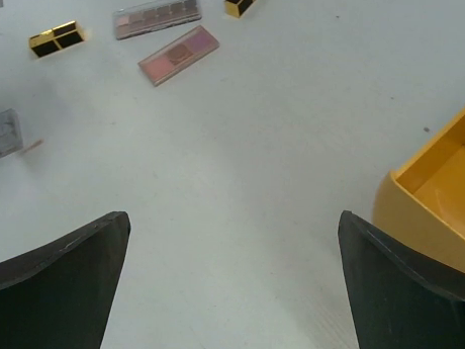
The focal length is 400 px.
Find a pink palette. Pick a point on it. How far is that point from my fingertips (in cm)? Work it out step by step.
Where the fingertips would meet: at (233, 223), depth ≈ 14.9 cm
Pink palette: at (196, 44), depth ≈ 54.2 cm
Forward = object depth - fingertip depth = 54.2 - 14.9 = 39.3 cm
Right of the fingertips ≈ -6.7 cm
Down from the fingertips ≈ -20.2 cm
Straight-line distance = sqrt(forward^2 + right^2 + down^2) = sqrt(39.3^2 + (-6.7)^2 + (-20.2)^2) = 44.7 cm
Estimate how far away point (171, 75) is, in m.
0.53
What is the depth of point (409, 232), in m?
0.25
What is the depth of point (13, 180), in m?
0.48
